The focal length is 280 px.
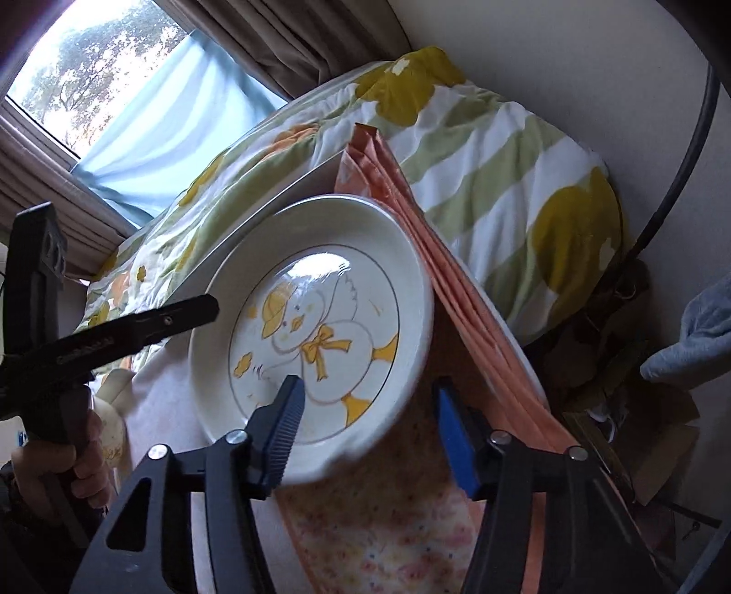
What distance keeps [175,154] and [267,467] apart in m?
1.483

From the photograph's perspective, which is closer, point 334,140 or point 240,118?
point 334,140

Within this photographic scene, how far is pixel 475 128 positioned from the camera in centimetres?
37.7

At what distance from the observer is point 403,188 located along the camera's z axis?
0.403 ft

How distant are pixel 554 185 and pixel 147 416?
584mm

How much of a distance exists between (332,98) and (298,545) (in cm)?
92.5

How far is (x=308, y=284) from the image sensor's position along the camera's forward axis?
180mm

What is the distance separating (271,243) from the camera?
0.625 feet

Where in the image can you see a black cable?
(687, 167)

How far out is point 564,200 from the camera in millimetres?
280

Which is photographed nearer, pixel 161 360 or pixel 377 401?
pixel 377 401

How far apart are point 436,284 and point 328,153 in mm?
494

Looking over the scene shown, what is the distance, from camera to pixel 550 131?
30.5 centimetres

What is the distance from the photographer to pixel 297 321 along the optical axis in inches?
6.80

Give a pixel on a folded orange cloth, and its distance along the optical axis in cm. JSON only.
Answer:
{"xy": [457, 283], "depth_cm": 10.0}

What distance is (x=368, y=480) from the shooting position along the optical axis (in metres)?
0.124

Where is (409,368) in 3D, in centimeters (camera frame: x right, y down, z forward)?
(1.7, 2.3, 10.9)

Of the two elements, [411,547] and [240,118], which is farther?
[240,118]

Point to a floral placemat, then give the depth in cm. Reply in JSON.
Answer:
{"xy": [388, 525], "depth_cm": 10.9}

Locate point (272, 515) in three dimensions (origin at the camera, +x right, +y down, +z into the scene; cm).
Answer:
(-5.9, 12.9, 13.6)
